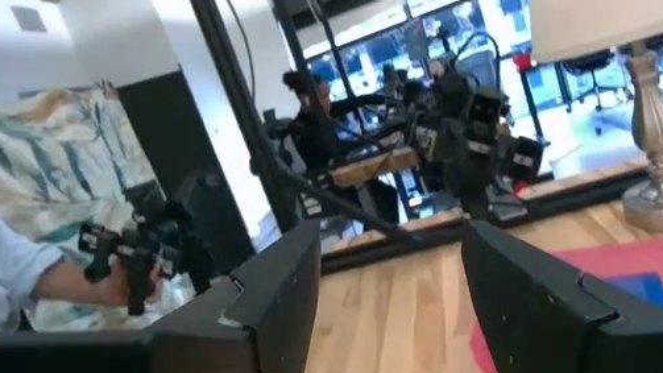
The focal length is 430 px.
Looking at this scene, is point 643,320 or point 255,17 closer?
point 643,320

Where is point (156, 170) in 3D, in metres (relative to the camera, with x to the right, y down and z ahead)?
(-1.388, -0.128, 3.509)

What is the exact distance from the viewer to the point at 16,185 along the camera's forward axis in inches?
98.51

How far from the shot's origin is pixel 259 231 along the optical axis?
3.703 metres

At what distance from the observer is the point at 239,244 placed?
3.532 m

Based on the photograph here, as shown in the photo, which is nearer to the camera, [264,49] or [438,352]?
[438,352]

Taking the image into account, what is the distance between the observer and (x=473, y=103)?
605 millimetres

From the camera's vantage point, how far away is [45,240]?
100.26 inches

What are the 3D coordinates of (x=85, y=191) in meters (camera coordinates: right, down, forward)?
(-1.566, 0.031, 2.836)

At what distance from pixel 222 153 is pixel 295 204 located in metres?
2.870

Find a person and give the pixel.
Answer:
[20, 264]

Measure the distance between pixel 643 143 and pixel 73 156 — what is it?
3.086 meters

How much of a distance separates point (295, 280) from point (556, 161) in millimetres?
3805

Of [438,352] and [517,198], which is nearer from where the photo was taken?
[438,352]

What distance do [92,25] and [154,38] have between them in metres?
0.506

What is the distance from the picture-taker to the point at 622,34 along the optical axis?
47.6 cm

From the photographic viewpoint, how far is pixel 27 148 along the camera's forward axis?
8.575ft

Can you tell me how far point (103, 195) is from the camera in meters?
2.960
